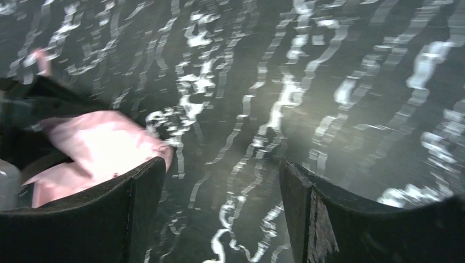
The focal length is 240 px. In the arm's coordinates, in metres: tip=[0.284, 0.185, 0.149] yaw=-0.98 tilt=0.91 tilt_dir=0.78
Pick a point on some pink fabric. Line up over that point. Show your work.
Pink fabric: at (108, 145)
Where the gripper would land: (251, 150)
Gap right in the image ≈ -0.141 m
Gap up in the image ≈ 0.008 m
Image right, in the arm's axes = (cos(yaw), sin(yaw)) = (cos(-0.98), sin(-0.98)) = (0.557, -0.830)
Image up, in the arm's axes = (-sin(yaw), cos(yaw)) = (0.830, 0.557)
Move = gap right · image right + gap up · image up = -0.141 · (0.557, -0.830) + 0.008 · (0.830, 0.557) = (-0.072, 0.121) m
Target = tip + move = (0.284, 0.185) + (-0.072, 0.121) = (0.212, 0.306) m
Length of the move = √((-0.072)² + 0.121²) = 0.141 m
Lined up to begin with (within 0.02 m)? 0.141 ≥ 0.02, so no
